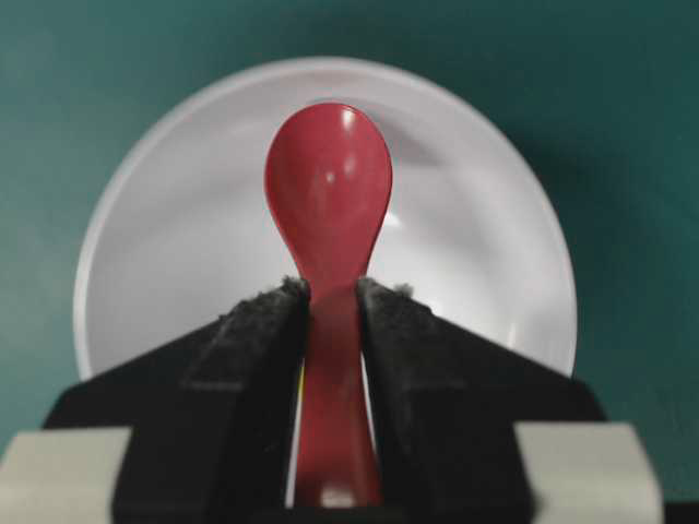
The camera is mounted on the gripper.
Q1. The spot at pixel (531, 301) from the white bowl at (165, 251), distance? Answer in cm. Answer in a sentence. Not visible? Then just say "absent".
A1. My estimate is 12.5 cm.

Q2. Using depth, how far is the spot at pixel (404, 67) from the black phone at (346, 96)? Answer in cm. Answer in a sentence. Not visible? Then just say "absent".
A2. absent

